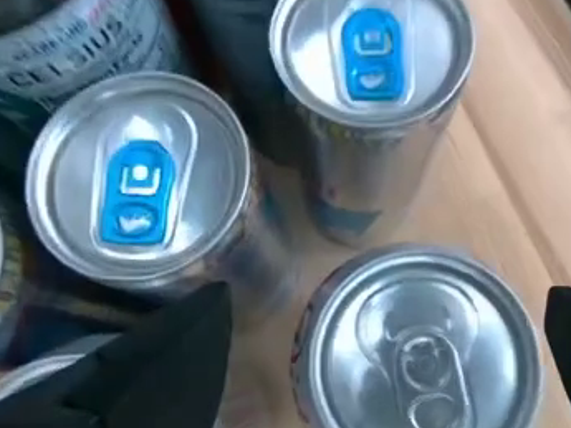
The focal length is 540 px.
* **fingers-to-silver can at (419, 354) vertical offset, tool frame:** down 0.019 m
* **L/R offset from the gripper to the silver can at (419, 354):** right 0.005 m
* **the silver can at (419, 354) distance along gripper axis:** 0.009 m
